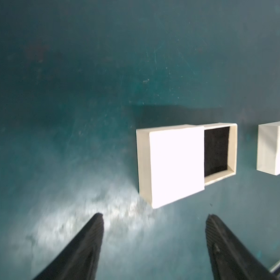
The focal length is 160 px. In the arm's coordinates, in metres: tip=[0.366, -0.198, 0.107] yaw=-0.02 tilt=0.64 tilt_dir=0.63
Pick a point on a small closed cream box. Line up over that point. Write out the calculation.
Small closed cream box: pixel (277, 148)
Where the gripper would land: (112, 176)
Gap right in the picture ≈ 0.301 m
Gap up in the picture ≈ 0.007 m
Picture right, in the arm's axes = (cos(yaw), sin(yaw)) = (cos(-0.02), sin(-0.02)) = (1.000, -0.020)
Picture up, in the arm's axes = (-sin(yaw), cos(yaw)) = (0.020, 1.000)
Move = gap right × picture right + gap up × picture up = 0.301 × (1.000, -0.020) + 0.007 × (0.020, 1.000) = (0.301, 0.001) m
New position = tip + move = (0.366, -0.198) + (0.301, 0.001) = (0.667, -0.197) m
Length of the move = √(0.301² + 0.001²) = 0.301 m
Lined up before moving (within 0.02 m)? 0.301 ≥ 0.02, so no
